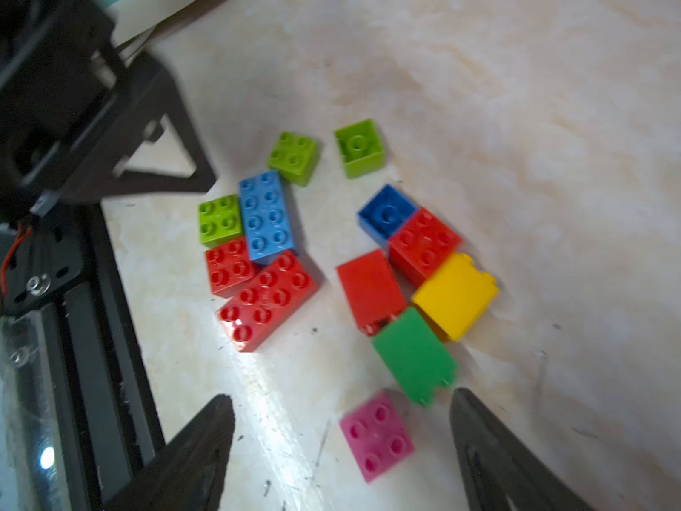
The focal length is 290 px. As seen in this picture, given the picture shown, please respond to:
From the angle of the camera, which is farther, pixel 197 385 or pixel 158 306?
pixel 158 306

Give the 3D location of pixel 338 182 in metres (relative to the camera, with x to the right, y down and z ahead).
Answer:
(-0.002, -0.056, 0.234)

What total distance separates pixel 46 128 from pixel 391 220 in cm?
17.6

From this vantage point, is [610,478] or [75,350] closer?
[610,478]

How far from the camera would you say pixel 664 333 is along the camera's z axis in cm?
17.6

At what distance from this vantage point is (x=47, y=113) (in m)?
0.103

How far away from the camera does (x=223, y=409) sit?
0.301ft

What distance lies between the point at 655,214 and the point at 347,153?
22.1cm

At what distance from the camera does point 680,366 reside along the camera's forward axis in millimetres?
171

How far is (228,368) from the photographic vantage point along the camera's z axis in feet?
0.667

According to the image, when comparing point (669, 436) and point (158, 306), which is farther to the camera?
point (158, 306)

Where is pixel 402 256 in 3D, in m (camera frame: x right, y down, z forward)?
(0.037, 0.000, 0.170)

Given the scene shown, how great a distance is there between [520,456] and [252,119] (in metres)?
0.285

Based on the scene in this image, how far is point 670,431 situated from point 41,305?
1.415 ft

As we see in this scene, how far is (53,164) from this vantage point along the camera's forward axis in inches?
4.35

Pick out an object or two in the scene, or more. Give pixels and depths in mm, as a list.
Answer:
- long red brick (266, 299): 195 mm
- red square (229, 266): 205 mm
- pink brick (376, 435): 161 mm

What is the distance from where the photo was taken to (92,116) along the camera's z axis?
115 millimetres

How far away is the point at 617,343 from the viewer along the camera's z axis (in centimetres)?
17.8
